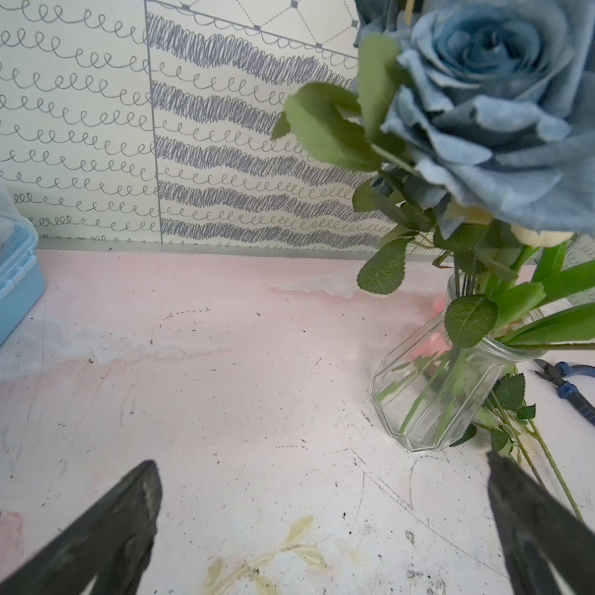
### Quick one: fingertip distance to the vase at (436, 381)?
25.5 cm

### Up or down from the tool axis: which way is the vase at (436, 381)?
down

